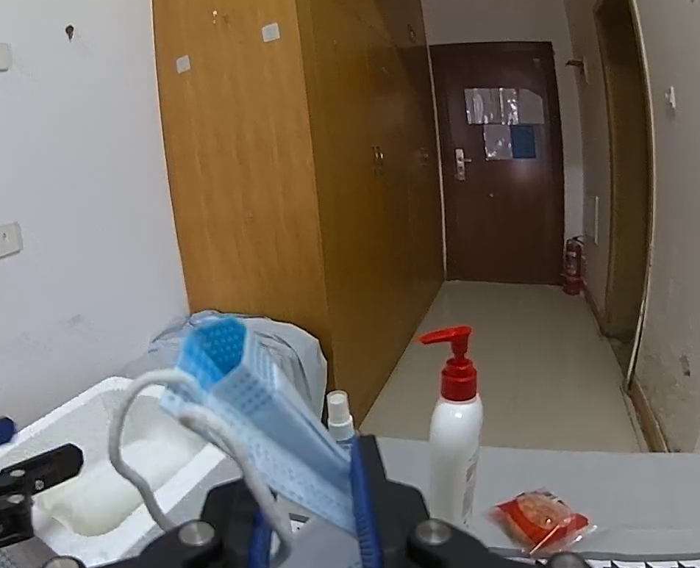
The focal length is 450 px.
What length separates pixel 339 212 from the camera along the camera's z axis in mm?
1578

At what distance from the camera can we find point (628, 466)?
40.4 centimetres

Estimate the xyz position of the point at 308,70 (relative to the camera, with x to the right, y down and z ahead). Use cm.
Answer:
(-11.9, -68.5, 132.0)

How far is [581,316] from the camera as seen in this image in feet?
9.444

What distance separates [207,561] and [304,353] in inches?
54.59

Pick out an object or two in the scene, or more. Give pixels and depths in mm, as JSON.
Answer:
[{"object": "small red packet", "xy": [536, 510], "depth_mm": 345}, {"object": "foam box", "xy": [68, 419], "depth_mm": 302}, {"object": "blue face mask", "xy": [254, 411], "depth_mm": 101}, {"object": "white pump bottle", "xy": [454, 441], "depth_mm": 310}]

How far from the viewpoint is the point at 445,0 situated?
3256 millimetres

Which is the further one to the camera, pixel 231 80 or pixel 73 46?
pixel 231 80

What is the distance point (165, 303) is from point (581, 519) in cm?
153.0

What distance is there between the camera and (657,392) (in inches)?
58.65

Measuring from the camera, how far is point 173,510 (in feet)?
0.661

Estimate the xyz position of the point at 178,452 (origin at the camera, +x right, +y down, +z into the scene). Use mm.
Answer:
(-141, 137, 333)

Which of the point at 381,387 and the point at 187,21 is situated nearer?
the point at 187,21

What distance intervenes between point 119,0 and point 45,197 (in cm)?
79.1

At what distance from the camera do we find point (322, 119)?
1.426 m

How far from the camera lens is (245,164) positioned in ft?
4.742

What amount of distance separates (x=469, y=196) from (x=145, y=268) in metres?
2.880

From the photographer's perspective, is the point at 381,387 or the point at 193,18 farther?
the point at 381,387
